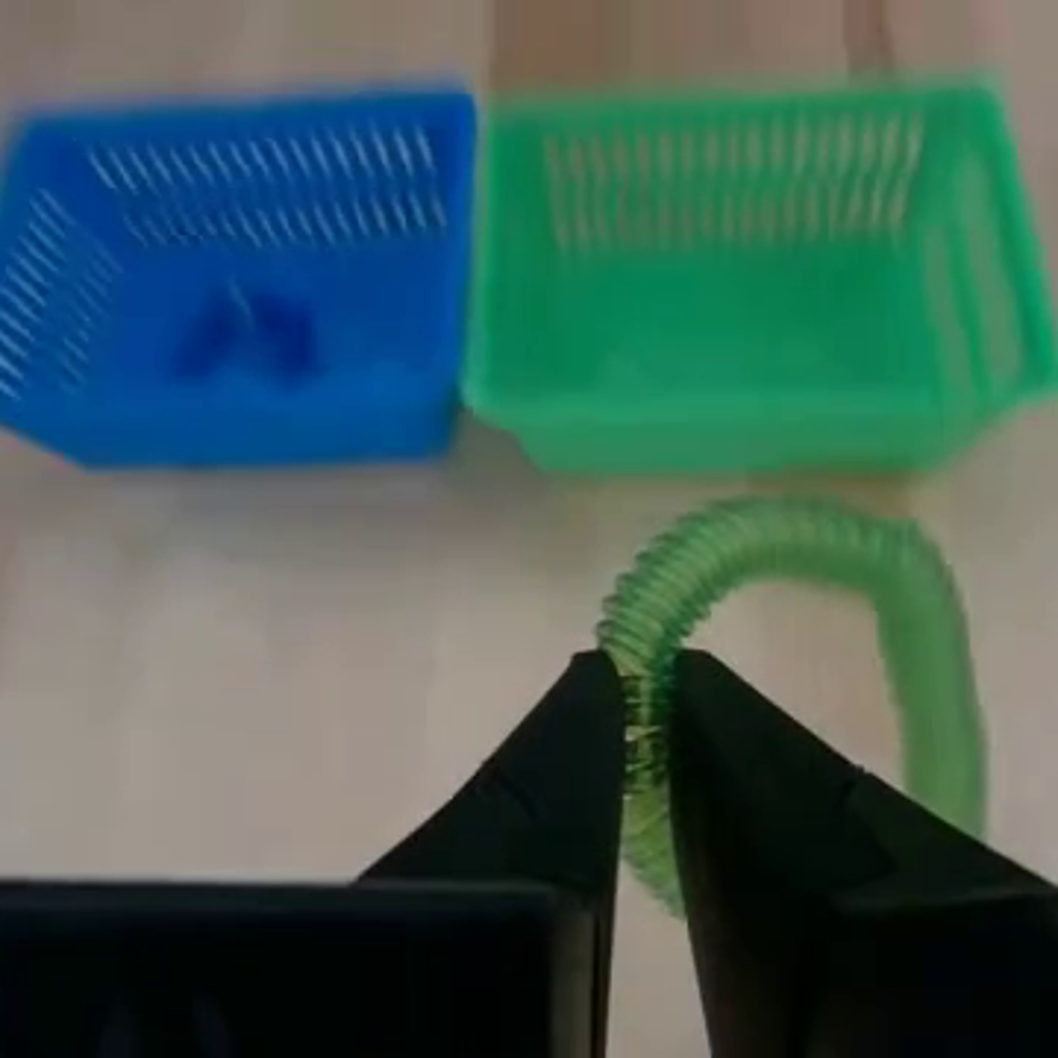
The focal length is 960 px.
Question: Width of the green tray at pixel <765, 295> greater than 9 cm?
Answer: Yes.

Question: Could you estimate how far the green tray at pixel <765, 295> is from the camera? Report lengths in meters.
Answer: Around 0.317 m.

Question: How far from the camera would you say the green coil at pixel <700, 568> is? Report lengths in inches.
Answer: Around 4.0 in.

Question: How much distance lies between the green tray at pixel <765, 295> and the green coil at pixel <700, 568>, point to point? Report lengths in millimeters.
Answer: Around 237 mm.

